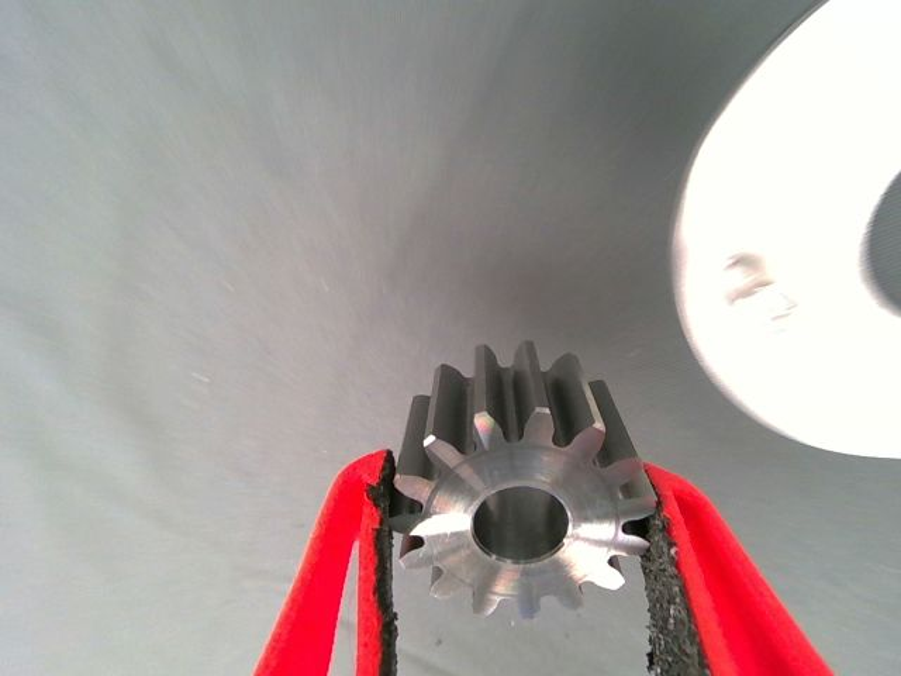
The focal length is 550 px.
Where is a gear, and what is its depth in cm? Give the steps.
Position in the image: (527, 486)
Edges: (454, 369), (563, 604)
Span in pixels = sqrt((563 - 454)^2 + (604 - 369)^2) = 259 px
Actual span ≈ 4.3 cm
Depth = focal length * actual span / span in pixels = 550 * 4.3 / 259 = 9.1 cm
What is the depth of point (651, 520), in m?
0.084
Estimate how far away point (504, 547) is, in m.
0.088
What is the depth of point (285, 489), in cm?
20.6
